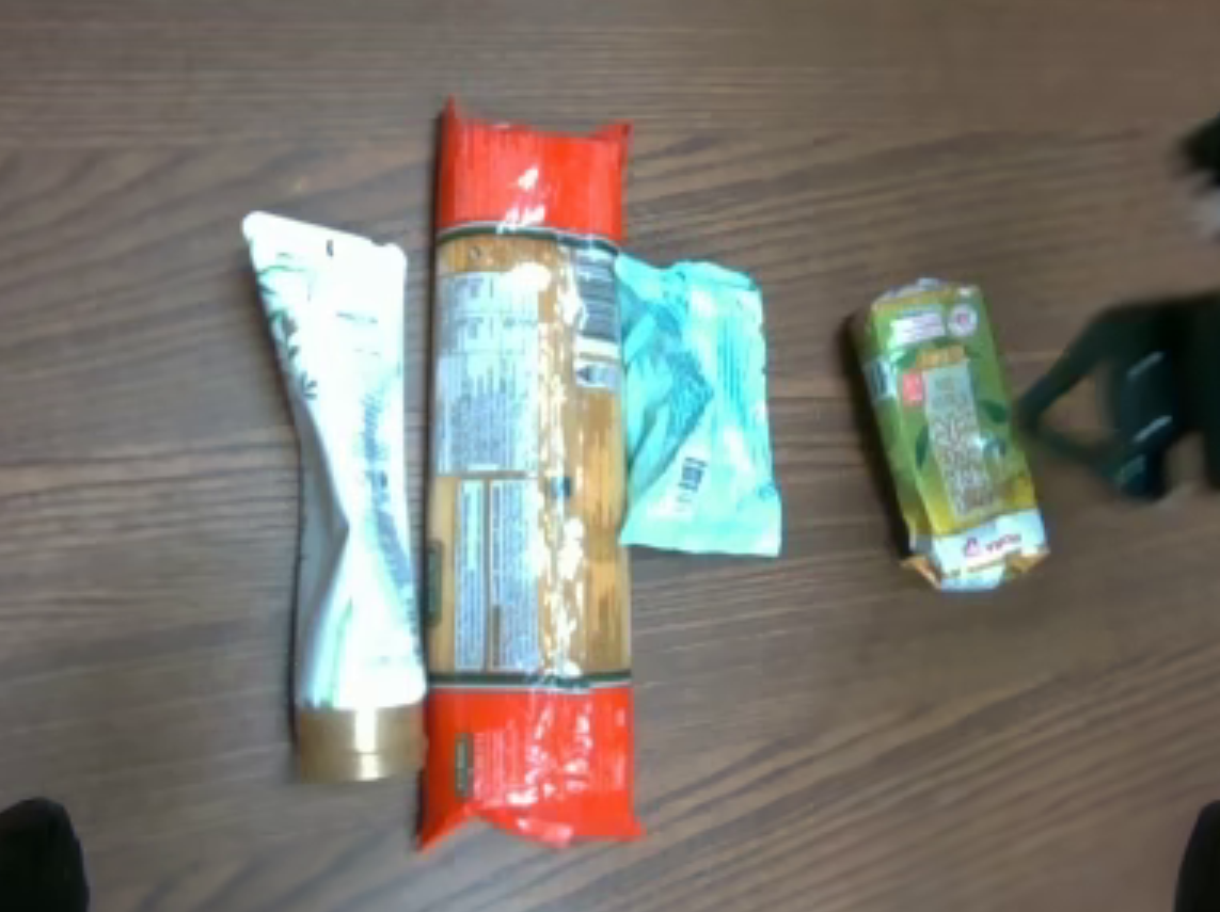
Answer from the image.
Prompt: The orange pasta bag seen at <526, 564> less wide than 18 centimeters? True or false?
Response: True.

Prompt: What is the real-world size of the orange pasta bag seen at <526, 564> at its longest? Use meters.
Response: About 0.285 meters.

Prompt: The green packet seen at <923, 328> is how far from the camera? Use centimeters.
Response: About 46.5 centimeters.

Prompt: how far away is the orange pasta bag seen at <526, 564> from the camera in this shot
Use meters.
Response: About 0.406 meters.

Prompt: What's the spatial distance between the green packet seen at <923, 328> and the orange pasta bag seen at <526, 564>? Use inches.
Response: About 8.2 inches.

